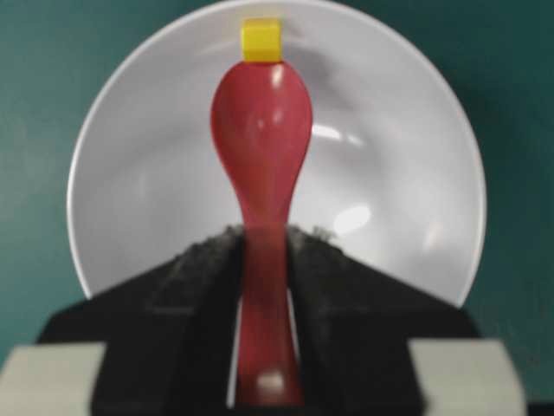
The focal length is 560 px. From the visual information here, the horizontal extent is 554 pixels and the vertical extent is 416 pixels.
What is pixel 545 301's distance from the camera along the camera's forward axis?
24.6 centimetres

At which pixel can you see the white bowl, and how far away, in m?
(156, 182), 0.240 m

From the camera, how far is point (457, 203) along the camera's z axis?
0.202m

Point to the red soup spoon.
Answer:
(262, 131)

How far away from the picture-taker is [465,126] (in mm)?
190

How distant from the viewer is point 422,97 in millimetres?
203

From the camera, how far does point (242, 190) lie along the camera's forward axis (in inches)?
6.79

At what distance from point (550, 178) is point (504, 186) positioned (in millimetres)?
20

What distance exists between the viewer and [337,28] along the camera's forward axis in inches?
8.09

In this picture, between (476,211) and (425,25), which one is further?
(425,25)

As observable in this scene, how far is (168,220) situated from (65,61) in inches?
4.05

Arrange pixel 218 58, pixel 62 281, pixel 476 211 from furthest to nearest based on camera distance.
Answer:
pixel 62 281, pixel 218 58, pixel 476 211

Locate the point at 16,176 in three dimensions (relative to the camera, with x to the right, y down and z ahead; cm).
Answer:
(-12.9, -2.0, 28.1)

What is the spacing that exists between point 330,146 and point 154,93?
7.9cm

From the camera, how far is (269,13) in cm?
20.7

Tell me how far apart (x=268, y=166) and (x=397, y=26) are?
4.84 inches

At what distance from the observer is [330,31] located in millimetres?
209

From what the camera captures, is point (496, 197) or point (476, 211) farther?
point (496, 197)

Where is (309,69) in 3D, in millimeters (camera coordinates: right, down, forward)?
(15, -60, 231)
